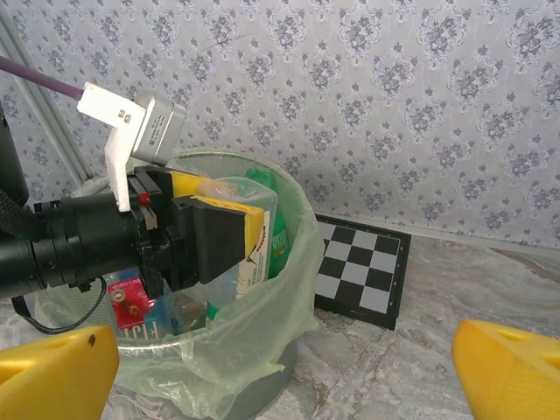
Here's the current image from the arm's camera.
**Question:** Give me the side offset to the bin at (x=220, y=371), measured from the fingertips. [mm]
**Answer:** left: 44 mm

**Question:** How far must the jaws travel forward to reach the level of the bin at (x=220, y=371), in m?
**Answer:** roughly 0.103 m

